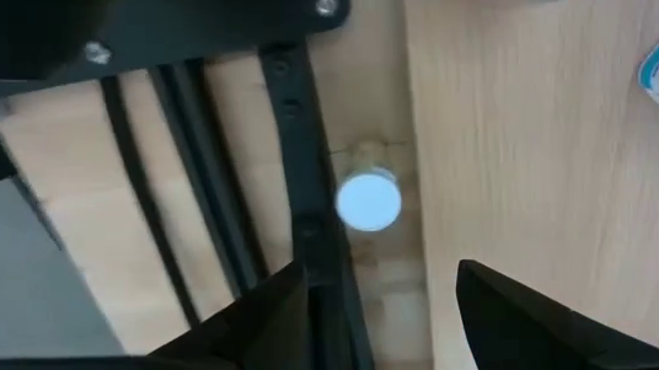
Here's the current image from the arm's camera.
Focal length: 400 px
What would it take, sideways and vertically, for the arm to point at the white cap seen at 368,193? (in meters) left 0.001, up 0.007
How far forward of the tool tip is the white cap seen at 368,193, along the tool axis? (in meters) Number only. 0.057
